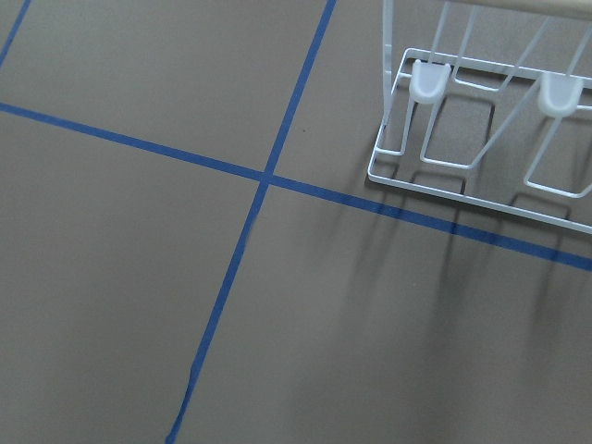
Q1. Camera distance of the spot at pixel (342, 154), in cm? Reply in plain English.
A1. The depth is 41.1 cm.

Q2. From the viewpoint of this shot, is the spot at pixel (497, 401) under 10 cm away?
A2. No.

Q3. Of the two, the spot at pixel (556, 376) and the spot at pixel (447, 35), which is closest to the camera? Reply in plain English.
A3. I'd say the spot at pixel (556, 376).

Q4. From the camera, how far is the spot at pixel (263, 362), in cm? Reply in plain English.
A4. It's about 38.4 cm away.

Q5. how far away is the spot at pixel (154, 338) from the camera in this shot
(Unit: cm) Reply in plain English.
A5. Looks like 41.1 cm.

